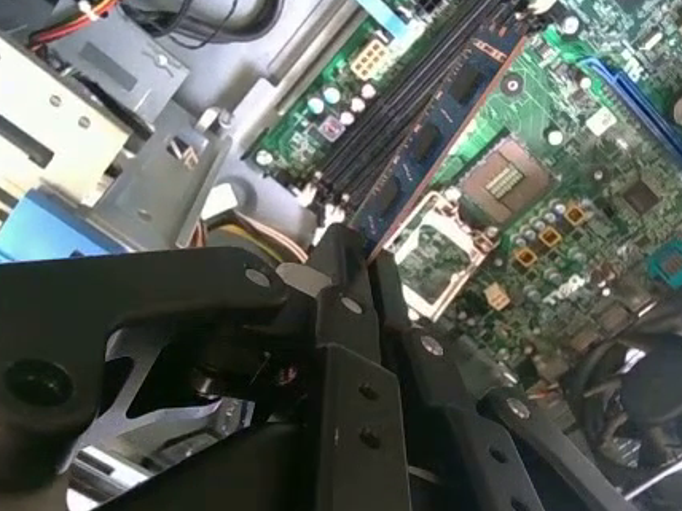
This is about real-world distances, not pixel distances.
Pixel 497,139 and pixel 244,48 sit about 14.7 cm from each other.
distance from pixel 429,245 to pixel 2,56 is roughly 25.6 cm
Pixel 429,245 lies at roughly 38.4 cm from the camera.
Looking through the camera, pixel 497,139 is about 35.2 cm away.
